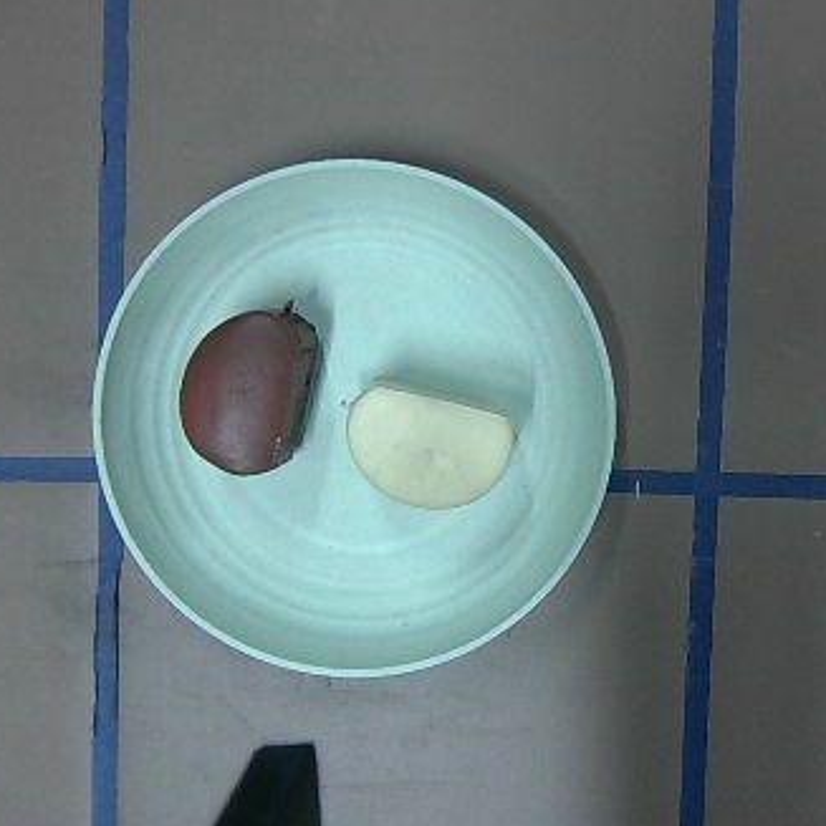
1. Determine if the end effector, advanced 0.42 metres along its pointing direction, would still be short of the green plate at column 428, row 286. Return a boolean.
false
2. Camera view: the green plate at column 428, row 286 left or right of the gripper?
left
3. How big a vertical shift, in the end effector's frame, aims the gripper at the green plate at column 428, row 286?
0.049 metres up
